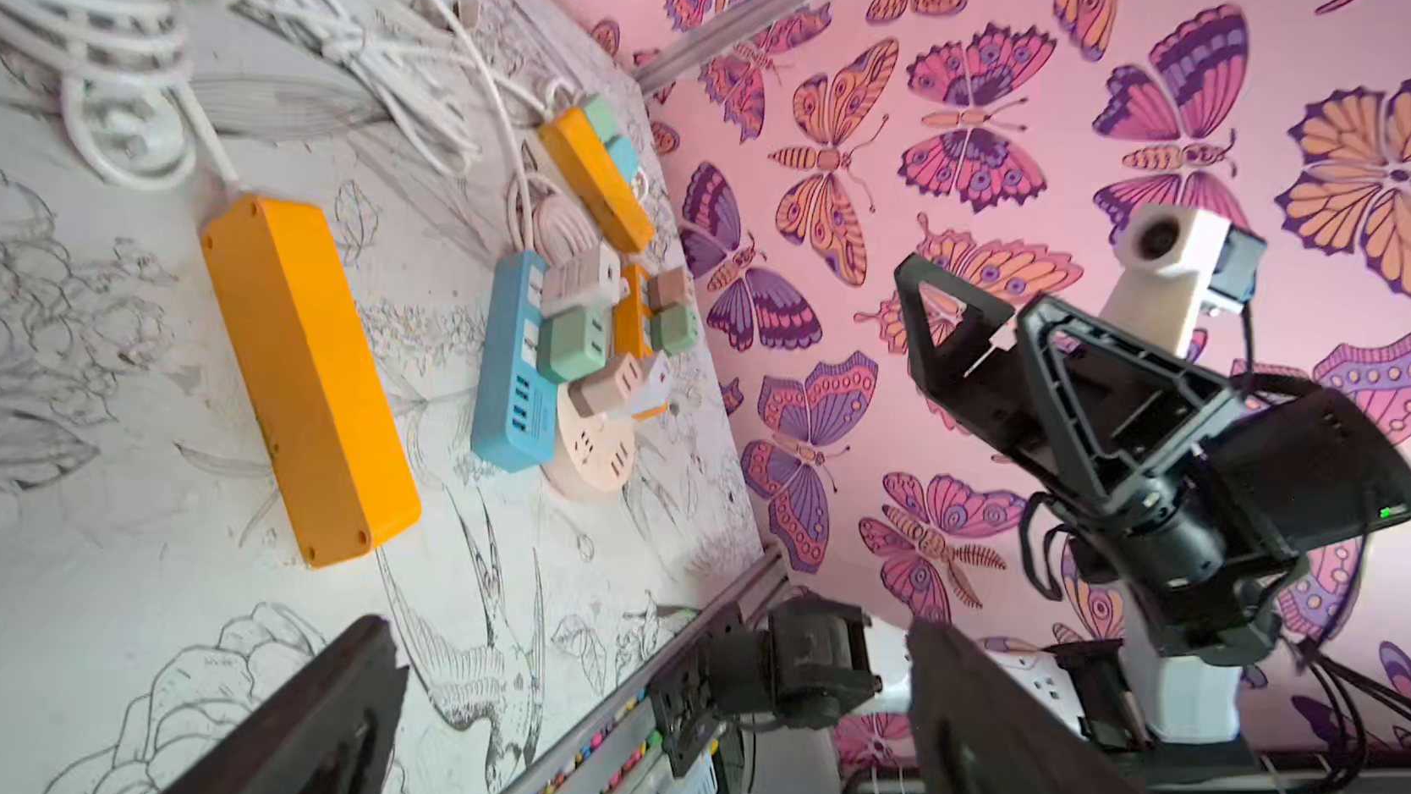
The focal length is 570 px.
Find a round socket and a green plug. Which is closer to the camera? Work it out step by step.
Round socket: at (598, 449), depth ≈ 44.5 cm
Green plug: at (577, 344), depth ≈ 39.9 cm
Comparison: 39.9 < 44.5
Closer to the camera: green plug
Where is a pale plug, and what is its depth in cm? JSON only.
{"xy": [581, 280], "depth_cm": 42.4}
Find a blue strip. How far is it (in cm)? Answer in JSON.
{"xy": [509, 394], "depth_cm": 37.6}
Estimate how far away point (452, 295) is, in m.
0.398
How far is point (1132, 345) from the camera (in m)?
0.230
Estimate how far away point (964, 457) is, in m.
0.706
